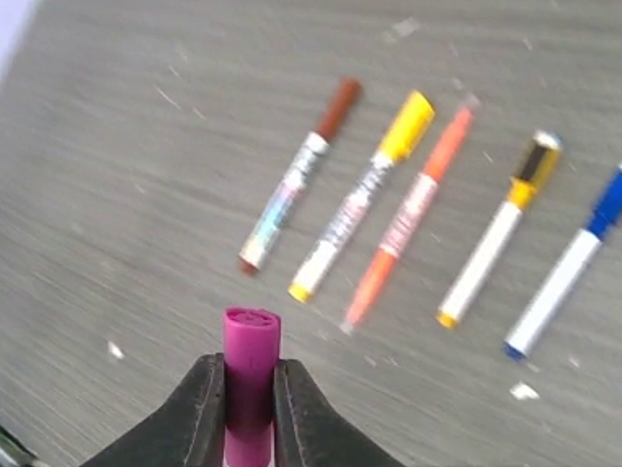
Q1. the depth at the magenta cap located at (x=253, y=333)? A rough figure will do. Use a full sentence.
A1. Looking through the camera, the magenta cap located at (x=253, y=333) is about 0.13 m away.

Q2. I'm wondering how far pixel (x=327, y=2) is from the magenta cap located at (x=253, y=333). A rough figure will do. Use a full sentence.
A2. A string stretched from the magenta cap located at (x=253, y=333) to pixel (x=327, y=2) would measure 0.39 m.

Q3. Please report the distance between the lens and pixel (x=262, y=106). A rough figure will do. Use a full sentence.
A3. The camera sees pixel (x=262, y=106) at a depth of 0.47 m.

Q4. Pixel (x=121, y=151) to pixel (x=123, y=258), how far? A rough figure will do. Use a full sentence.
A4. The direct distance between pixel (x=121, y=151) and pixel (x=123, y=258) works out to 0.10 m.

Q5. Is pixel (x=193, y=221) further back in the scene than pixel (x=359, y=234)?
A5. yes

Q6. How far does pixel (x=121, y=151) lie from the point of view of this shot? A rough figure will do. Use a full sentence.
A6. Relative to the camera, pixel (x=121, y=151) sits at a depth of 0.52 m.

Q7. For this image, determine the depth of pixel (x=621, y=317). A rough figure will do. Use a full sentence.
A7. In camera coordinates, pixel (x=621, y=317) has a depth of 0.31 m.

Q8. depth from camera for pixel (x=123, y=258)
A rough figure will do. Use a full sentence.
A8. Pixel (x=123, y=258) has a depth from the camera of 0.48 m.

